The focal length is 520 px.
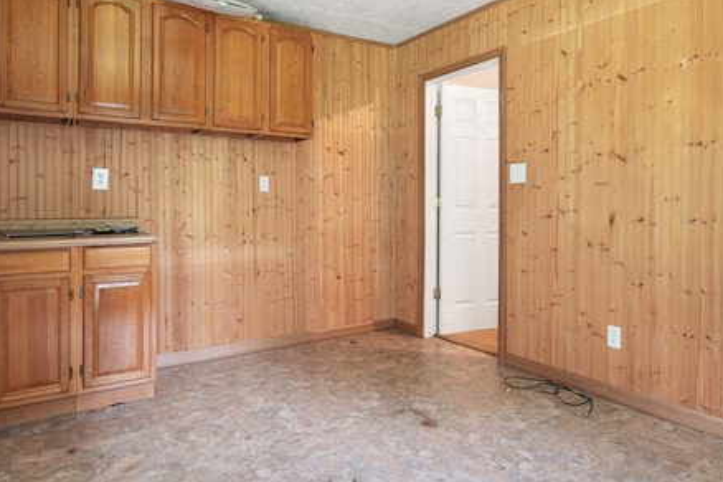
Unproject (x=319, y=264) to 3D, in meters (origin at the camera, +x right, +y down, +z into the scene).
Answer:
(-0.35, 0.19, 4.28)

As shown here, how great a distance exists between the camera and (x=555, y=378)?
325cm

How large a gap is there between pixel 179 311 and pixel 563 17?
318cm

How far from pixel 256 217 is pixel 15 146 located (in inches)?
62.8

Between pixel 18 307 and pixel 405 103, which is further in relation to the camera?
pixel 405 103

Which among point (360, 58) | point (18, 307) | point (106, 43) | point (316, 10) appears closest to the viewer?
point (18, 307)

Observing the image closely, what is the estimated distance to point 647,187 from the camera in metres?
2.74

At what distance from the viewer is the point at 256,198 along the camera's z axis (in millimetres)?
3986

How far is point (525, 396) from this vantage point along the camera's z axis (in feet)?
9.94

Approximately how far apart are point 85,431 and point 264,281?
171cm

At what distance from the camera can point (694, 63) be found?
8.27 feet

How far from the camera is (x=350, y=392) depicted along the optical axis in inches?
123

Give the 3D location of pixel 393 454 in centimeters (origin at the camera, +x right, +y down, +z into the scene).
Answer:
(14, 95, 234)

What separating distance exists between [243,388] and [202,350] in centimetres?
72

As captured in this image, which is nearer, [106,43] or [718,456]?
[718,456]

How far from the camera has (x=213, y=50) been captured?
11.2 ft

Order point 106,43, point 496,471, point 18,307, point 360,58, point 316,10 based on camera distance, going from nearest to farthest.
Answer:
point 496,471, point 18,307, point 106,43, point 316,10, point 360,58

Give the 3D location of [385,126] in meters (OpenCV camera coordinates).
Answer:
(0.21, -1.02, 4.58)

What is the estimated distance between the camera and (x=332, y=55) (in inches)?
167

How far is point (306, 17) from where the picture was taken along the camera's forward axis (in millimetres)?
3859

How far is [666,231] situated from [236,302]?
2851 millimetres

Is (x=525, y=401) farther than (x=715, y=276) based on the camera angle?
Yes

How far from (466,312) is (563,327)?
4.42 ft
